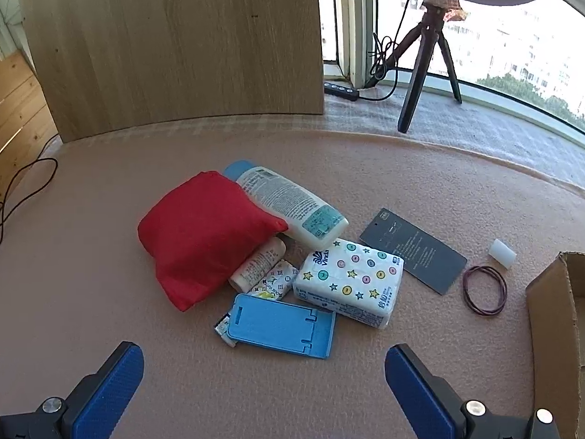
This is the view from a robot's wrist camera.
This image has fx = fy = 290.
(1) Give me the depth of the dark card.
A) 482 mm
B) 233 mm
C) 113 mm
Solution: B)
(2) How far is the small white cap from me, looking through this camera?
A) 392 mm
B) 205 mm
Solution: B)
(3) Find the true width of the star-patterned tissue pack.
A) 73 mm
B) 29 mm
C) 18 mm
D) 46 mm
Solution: A)
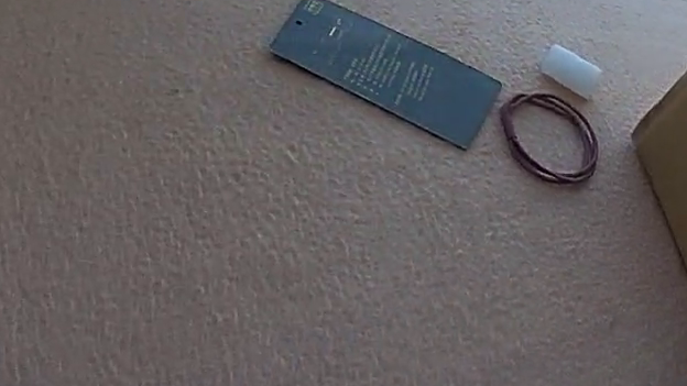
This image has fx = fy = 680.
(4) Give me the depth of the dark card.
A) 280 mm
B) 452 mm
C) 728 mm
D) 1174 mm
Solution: A)
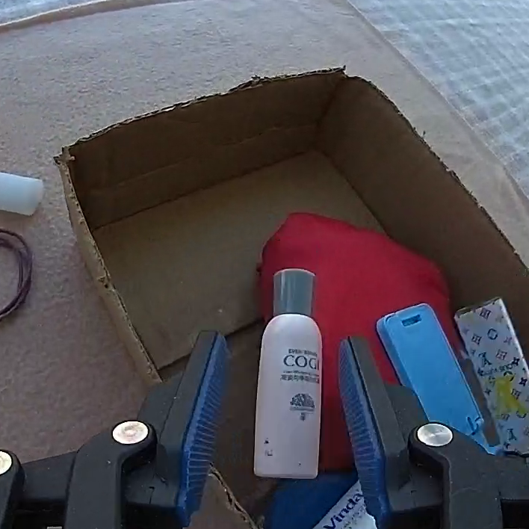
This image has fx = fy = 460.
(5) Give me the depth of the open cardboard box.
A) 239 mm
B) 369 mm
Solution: A)
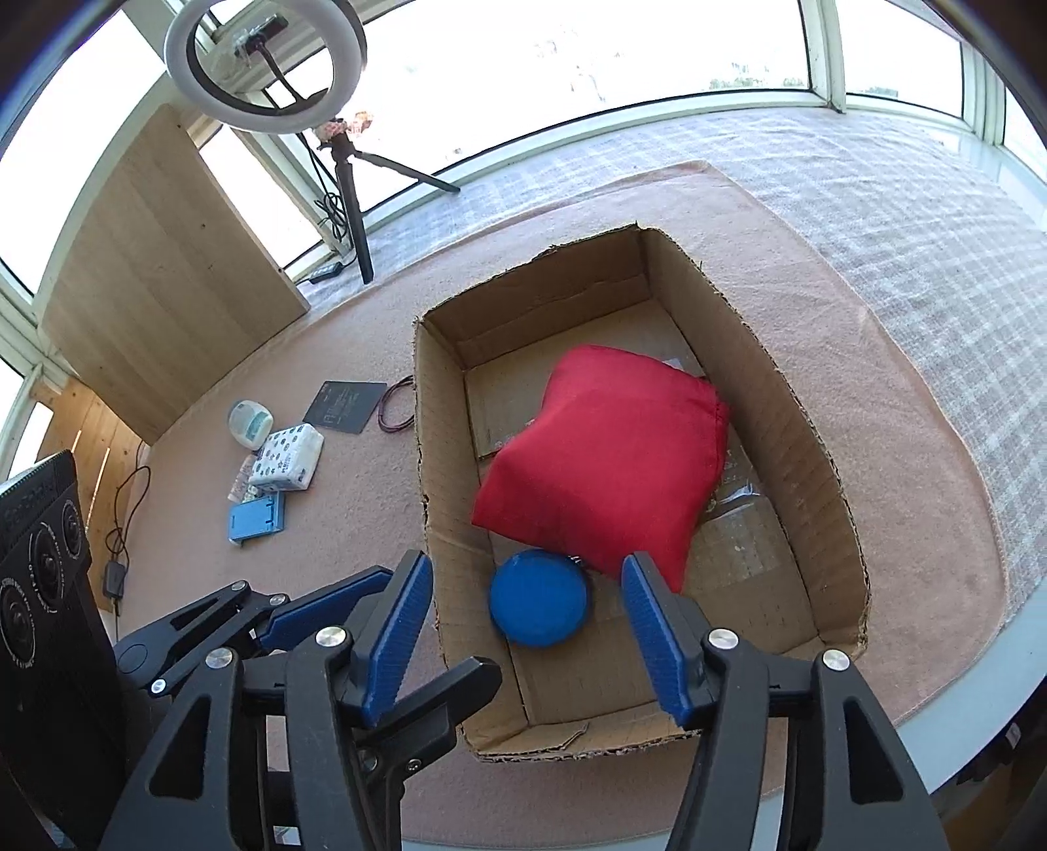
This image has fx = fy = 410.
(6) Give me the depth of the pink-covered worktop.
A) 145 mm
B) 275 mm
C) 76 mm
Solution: B)
